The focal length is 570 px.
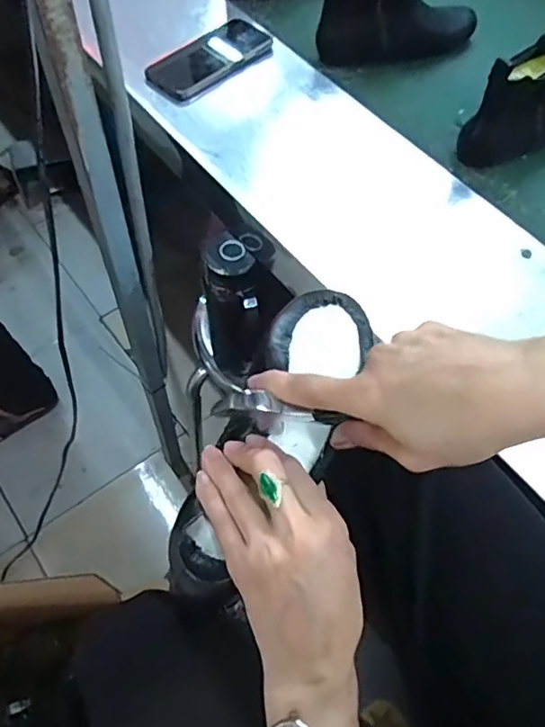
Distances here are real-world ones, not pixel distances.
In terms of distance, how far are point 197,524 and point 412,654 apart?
0.847ft

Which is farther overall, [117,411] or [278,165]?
[117,411]

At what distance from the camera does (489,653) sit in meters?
0.443

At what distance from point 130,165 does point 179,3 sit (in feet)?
1.234

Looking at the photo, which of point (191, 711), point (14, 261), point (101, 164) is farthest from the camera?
point (14, 261)

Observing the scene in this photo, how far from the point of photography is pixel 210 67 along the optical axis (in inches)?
30.01

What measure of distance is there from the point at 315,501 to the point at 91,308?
1264 mm

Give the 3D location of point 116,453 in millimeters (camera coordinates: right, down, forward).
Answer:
(-361, 207, 1325)

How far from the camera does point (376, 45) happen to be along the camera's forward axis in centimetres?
81.0

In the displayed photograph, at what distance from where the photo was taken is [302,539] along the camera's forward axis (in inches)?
11.71

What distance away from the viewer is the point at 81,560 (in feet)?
4.006

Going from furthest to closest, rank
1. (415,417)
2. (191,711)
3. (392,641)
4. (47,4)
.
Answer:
1. (191,711)
2. (392,641)
3. (47,4)
4. (415,417)

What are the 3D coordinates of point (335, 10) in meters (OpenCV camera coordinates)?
(0.083, -0.469, 0.761)

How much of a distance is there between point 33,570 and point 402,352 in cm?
111.7

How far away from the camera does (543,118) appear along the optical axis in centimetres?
68.8

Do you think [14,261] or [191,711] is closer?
[191,711]

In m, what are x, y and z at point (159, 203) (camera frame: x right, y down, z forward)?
(-0.246, -0.348, 1.250)

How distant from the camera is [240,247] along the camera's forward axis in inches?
26.75

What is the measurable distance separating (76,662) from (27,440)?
2.004 ft

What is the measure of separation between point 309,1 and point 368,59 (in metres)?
0.188

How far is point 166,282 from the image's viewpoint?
1354mm

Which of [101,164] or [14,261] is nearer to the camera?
[101,164]

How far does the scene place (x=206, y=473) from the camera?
355 mm
